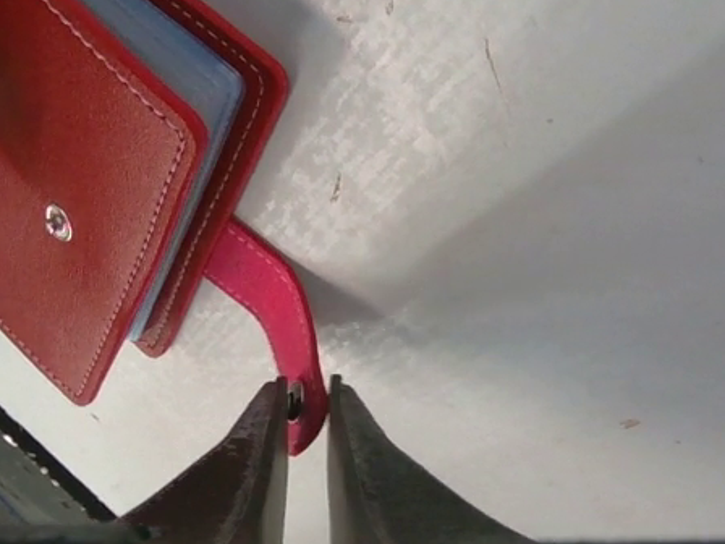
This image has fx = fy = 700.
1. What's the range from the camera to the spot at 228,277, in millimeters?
It's 170 mm away.
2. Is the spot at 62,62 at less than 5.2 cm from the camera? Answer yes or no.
no
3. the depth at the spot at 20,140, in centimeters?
Somewhere near 14.7 cm.
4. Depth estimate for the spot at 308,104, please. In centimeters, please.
Depth: 13.7 cm.
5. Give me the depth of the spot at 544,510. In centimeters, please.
The camera is 16.9 cm from the spot at 544,510.
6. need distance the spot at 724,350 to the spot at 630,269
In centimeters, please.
2.2 cm or so.
